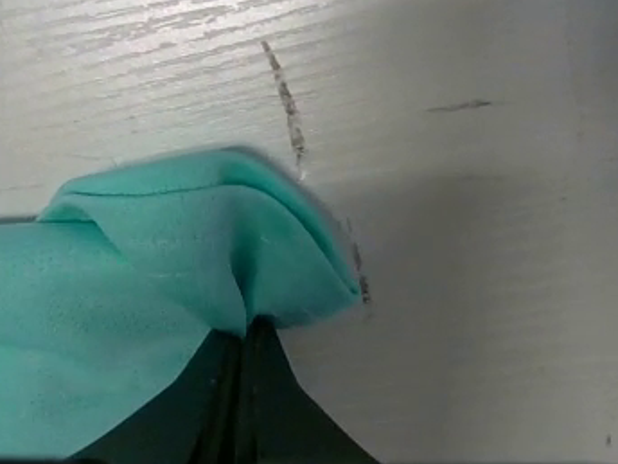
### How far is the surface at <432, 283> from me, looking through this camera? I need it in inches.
5.6 inches

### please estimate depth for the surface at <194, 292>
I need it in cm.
14.2 centimetres

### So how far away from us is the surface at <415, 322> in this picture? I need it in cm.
14.5 centimetres

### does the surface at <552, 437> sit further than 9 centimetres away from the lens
yes

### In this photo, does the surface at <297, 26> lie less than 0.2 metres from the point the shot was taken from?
yes

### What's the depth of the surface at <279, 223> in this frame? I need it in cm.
13.9 centimetres

